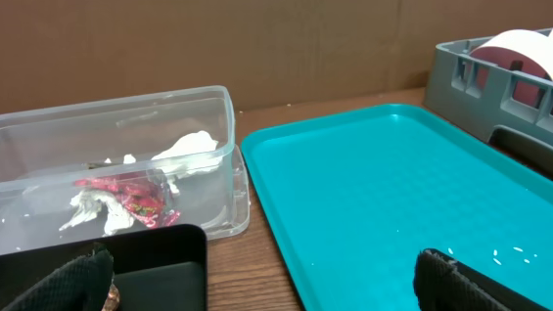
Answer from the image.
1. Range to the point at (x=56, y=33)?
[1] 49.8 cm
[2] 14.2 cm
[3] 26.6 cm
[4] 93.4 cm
[1] 49.8 cm
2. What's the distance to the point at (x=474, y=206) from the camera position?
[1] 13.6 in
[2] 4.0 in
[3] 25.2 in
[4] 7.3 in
[1] 13.6 in
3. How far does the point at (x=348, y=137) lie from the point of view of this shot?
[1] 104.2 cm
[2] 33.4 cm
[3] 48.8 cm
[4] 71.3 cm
[3] 48.8 cm
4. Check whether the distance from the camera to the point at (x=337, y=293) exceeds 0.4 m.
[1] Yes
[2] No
[2] No
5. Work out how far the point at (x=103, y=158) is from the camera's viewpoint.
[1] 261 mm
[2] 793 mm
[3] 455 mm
[3] 455 mm
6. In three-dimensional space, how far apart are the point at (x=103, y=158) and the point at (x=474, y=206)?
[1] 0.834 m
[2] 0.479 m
[2] 0.479 m
